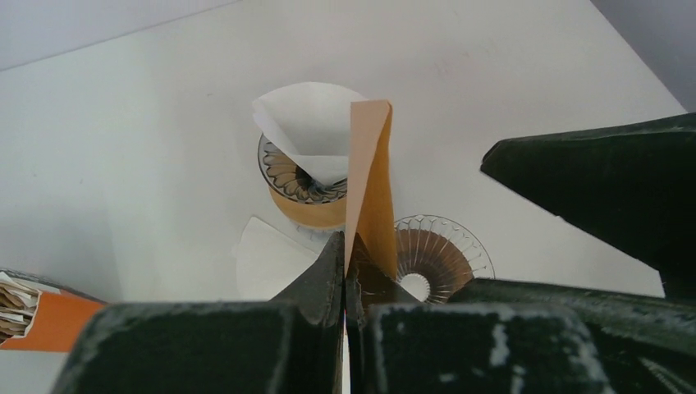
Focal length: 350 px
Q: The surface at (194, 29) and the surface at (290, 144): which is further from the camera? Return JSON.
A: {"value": "surface at (194, 29)"}
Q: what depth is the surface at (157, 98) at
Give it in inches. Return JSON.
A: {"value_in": 21.8}
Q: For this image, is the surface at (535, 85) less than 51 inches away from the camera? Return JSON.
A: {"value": true}
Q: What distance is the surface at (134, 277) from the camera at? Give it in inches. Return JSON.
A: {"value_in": 17.9}
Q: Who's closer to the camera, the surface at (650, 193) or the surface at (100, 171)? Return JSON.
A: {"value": "surface at (650, 193)"}
